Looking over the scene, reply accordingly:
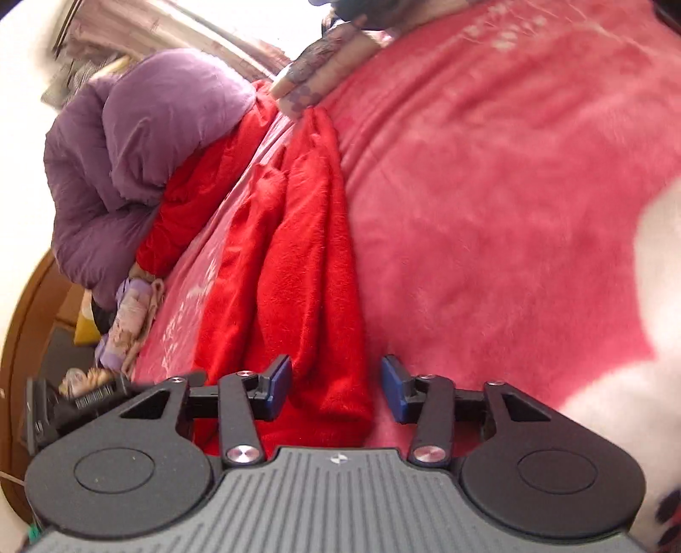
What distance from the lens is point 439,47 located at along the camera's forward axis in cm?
24.3

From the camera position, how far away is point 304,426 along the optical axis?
0.467ft

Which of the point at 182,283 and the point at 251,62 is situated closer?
the point at 182,283

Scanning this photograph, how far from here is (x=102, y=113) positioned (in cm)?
57.4

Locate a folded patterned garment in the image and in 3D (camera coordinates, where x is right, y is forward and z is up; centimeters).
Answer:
(324, 68), at (-2.0, 41.3, 34.4)

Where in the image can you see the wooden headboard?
[30,306]

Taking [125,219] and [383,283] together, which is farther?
[125,219]

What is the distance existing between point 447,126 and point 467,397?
0.576 feet

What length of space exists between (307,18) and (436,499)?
11.086ft

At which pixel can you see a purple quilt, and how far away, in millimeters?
(128, 153), 583 millimeters

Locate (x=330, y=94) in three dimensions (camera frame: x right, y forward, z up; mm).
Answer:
(-9, 426, 298)

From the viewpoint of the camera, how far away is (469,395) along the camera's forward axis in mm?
86

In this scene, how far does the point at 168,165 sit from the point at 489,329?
0.773 m

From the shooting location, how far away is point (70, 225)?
27.62 inches

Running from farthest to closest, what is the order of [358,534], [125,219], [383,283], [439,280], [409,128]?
[125,219] > [409,128] > [383,283] > [439,280] > [358,534]

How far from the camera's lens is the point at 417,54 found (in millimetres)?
271

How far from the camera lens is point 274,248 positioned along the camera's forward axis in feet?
0.780

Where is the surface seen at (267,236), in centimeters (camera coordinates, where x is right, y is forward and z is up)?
(-6.1, 26.9, 4.4)

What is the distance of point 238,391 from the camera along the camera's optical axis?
85mm

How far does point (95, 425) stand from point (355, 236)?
0.178 metres
